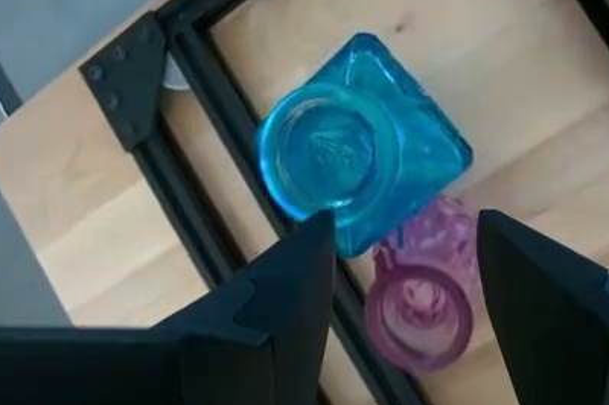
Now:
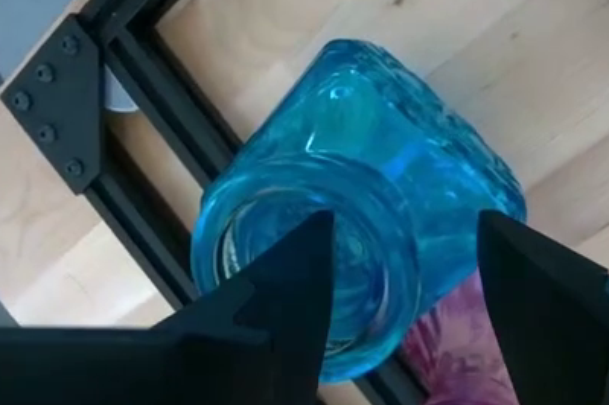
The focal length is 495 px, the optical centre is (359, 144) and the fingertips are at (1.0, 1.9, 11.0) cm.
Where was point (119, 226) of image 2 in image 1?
[156, 182]
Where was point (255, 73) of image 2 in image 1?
[282, 72]
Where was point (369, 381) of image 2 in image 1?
[350, 338]
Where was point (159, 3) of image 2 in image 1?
[219, 10]
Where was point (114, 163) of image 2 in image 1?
[159, 131]
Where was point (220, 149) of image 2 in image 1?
[248, 124]
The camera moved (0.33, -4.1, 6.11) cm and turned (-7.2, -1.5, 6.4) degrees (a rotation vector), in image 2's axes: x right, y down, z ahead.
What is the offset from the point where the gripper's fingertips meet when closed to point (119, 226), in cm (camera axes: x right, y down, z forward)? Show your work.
Same point in image 1: (156, 182)
Lens distortion: small
With the camera's turn undone = (156, 182) rotated by (7.2, 1.5, -6.4) degrees = (174, 141)
Shift in y = 141 - 226 = -85 px
Pixels from centre = 141 - 144 = -3 px
Depth = (focal length · move down - pixels from centre · move ahead) / shift = (495 · (-4.1) - (-3) · 6.11) / (-85) = (-2029.5 - (-18.33)) / (-85) = -2011.17 / (-85) = 23.7 cm
Right of the camera = (x - centre x) · depth / focal length = (119 - 359) · 23.7 / 495 = -11.5 cm
Down from the camera = (y - centre y) · depth / focal length = (226 - 144) · 23.7 / 495 = 3.9 cm
From the fingertips = (right, down, depth) - fingertips = (-11.5, 3.9, 23.7) - (1.0, 1.9, 11.0) = (-12.5, 2.0, 12.7) cm
Would the fingertips close on that exact spot? no
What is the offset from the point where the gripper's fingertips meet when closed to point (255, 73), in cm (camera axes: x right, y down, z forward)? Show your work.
Same point in image 1: (282, 72)
Lens distortion: small
With the camera's turn undone = (282, 72) rotated by (7.2, 1.5, -6.4) degrees = (282, 16)
Shift in y = 16 - 73 = -57 px
Pixels from centre = 16 - 144 = -128 px
Depth = (focal length · move down - pixels from centre · move ahead) / shift = (495 · (-4.1) - (-128) · 6.11) / (-57) = (-2029.5 - (-782.08)) / (-57) = -1247.42 / (-57) = 21.9 cm
Right of the camera = (x - centre x) · depth / focal length = (255 - 359) · 21.9 / 495 = -4.6 cm
Down from the camera = (y - centre y) · depth / focal length = (73 - 144) · 21.9 / 495 = -3.1 cm
From the fingertips = (right, down, depth) - fingertips = (-4.6, -3.1, 21.9) - (1.0, 1.9, 11.0) = (-5.6, -5.0, 10.9) cm
Would the fingertips close on that exact spot? no
